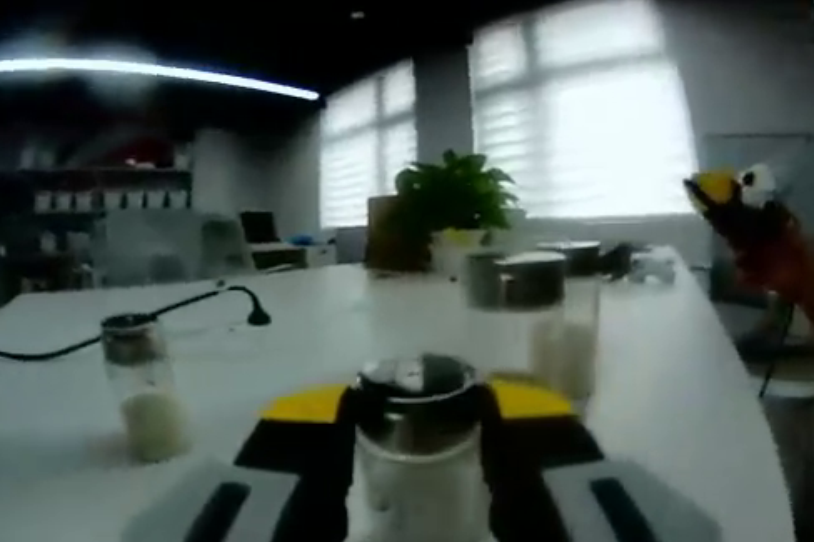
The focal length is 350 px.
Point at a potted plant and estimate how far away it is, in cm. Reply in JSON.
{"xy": [452, 202], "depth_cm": 102.9}
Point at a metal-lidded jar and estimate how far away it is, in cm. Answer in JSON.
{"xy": [419, 402], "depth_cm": 9.2}
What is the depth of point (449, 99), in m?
3.060
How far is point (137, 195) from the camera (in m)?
3.598
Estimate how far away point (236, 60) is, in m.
3.359
